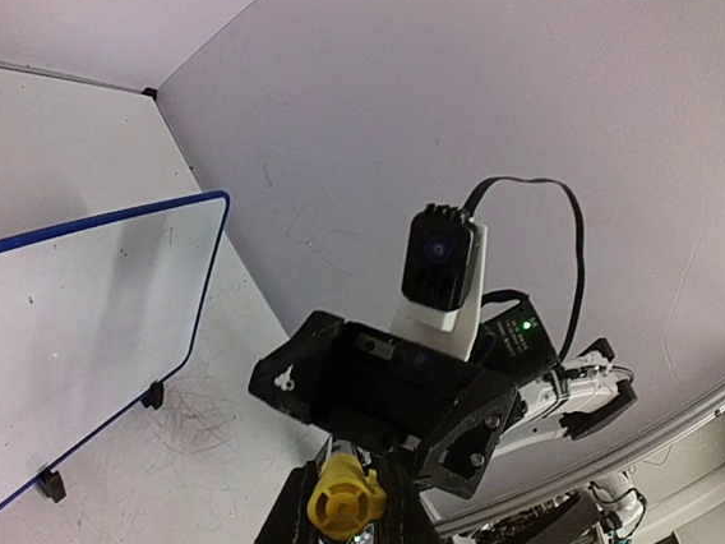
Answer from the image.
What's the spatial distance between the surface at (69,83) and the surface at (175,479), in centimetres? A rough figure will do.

Roughly 59 centimetres.

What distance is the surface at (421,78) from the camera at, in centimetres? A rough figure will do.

The camera is 65 centimetres from the surface at (421,78).

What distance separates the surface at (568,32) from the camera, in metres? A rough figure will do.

Estimated at 0.56 metres.

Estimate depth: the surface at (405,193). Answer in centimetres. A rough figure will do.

It's 68 centimetres away.

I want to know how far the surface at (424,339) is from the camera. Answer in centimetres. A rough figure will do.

Approximately 25 centimetres.

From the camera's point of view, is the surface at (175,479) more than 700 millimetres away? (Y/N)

N.

